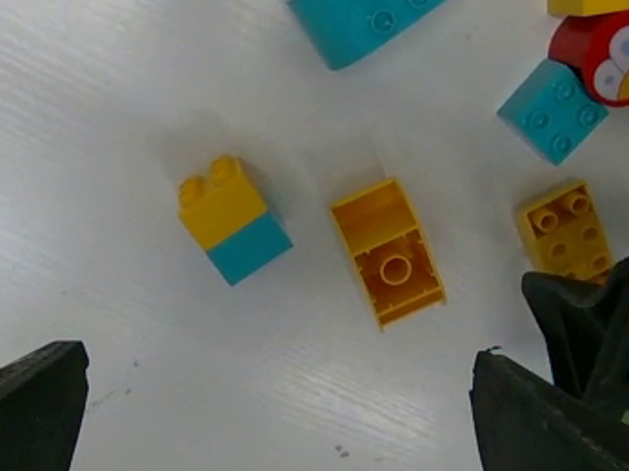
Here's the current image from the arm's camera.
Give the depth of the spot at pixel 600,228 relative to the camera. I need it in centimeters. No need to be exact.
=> 33 centimeters
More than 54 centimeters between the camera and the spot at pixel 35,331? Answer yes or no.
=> no
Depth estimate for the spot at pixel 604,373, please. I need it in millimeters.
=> 241 millimeters
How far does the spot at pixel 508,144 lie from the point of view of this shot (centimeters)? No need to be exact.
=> 33 centimeters
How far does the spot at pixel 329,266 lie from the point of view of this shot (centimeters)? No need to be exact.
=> 34 centimeters
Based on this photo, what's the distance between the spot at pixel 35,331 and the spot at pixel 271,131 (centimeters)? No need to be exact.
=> 14 centimeters
